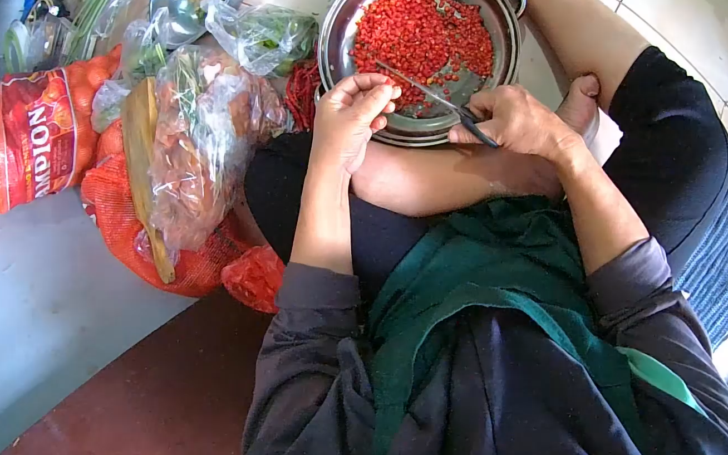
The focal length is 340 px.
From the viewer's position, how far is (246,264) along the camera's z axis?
585 millimetres

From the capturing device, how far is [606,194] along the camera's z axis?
10.47 inches

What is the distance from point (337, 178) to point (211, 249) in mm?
345

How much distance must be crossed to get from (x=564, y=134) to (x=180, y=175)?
18.45 inches

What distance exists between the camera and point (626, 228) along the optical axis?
10.20 inches

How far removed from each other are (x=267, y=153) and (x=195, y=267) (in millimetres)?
251

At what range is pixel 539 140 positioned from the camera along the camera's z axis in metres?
0.289

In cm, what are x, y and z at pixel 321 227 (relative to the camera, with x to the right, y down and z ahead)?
(-4.5, 0.0, 35.9)

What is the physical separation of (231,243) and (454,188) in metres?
0.397

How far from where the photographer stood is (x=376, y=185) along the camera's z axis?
42.0 centimetres

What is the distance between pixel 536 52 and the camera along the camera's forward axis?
0.393m

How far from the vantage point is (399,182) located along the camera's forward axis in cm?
42.1

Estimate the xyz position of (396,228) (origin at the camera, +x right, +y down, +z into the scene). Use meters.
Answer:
(0.042, 0.001, 0.436)

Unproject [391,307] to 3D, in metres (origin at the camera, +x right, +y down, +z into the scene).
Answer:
(0.030, 0.090, 0.381)

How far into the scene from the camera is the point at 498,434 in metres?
0.157

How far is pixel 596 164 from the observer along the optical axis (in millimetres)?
274
